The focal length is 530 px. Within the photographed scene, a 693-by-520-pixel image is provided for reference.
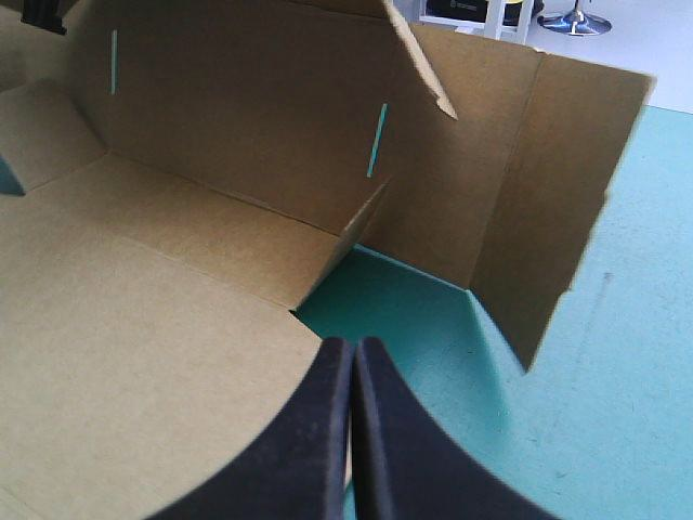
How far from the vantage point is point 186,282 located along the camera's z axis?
40.4cm

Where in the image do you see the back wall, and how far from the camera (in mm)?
[218,108], 441 mm

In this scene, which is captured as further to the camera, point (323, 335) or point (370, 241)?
point (370, 241)

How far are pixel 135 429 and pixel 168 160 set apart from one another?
0.263 meters

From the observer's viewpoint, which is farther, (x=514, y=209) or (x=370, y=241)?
(x=370, y=241)

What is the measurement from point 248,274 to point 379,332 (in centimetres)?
11.2

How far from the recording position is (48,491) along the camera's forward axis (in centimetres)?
28.1

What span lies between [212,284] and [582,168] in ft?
0.868

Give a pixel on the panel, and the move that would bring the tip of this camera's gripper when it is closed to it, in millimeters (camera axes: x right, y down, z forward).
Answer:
(563, 184), offset (115, -59, 164)

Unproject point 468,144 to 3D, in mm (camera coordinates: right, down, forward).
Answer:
(80, -59, 349)

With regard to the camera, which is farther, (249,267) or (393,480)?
(249,267)

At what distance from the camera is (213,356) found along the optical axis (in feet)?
1.152

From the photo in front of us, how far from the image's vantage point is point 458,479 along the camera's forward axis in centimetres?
6.9

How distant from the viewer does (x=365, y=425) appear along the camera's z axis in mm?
86

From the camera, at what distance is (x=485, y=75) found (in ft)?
1.058

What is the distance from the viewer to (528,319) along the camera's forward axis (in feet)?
1.079

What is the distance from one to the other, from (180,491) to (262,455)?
0.246 metres

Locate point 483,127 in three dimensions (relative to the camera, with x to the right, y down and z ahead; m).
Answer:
(0.087, -0.068, 0.338)

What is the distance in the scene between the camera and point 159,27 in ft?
1.414
